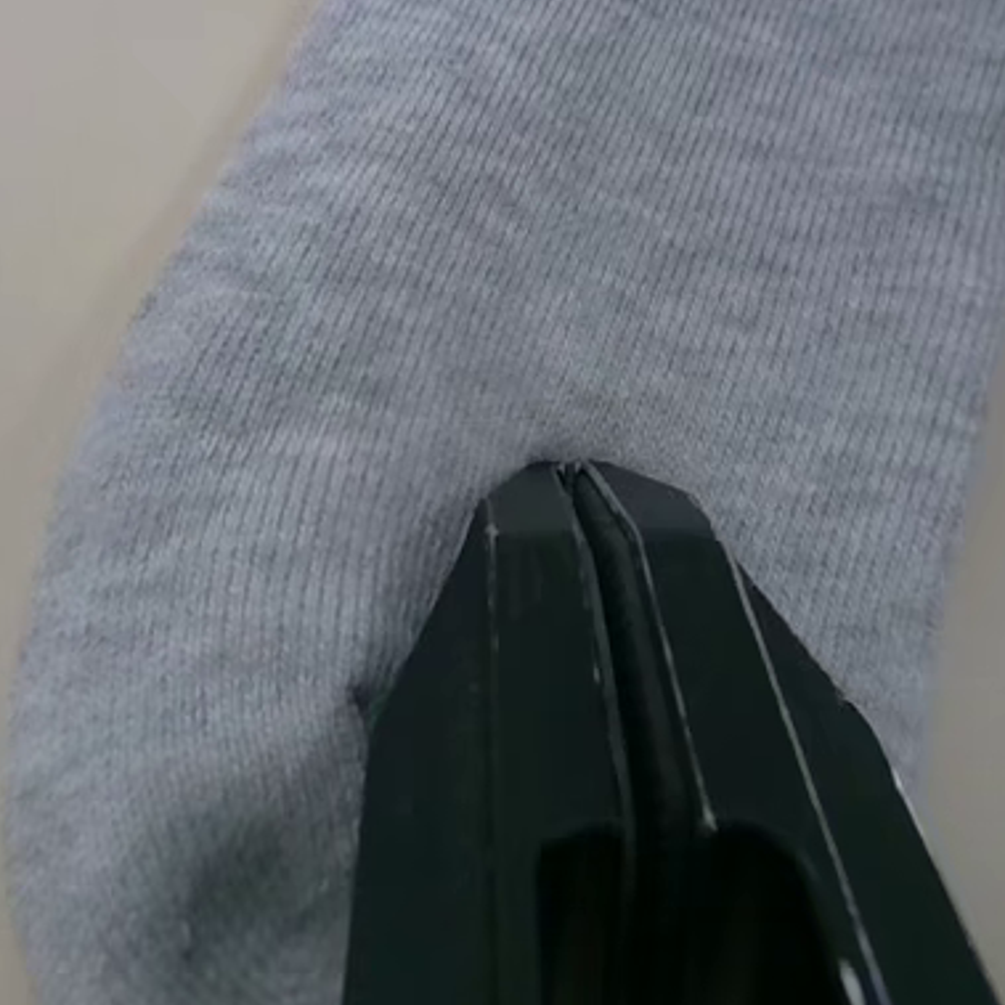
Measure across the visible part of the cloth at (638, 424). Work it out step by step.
Actual size ≈ 7.2 cm
Edge pixels: (173, 259), (953, 536)
Size in pixels = √((953 − 173)² + (536 − 259)²) = 828 px
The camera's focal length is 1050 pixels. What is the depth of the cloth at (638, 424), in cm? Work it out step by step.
Depth = focal length × actual size / size in pixels = 1050 × 7.2 / 828 = 9.1 cm
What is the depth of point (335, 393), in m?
0.087
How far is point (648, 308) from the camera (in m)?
0.096
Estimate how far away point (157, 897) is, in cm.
6.9
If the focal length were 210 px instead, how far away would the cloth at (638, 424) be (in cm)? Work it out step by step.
Depth = focal length × actual size / size in pixels = 210 × 7.2 / 828 = 1.8 cm
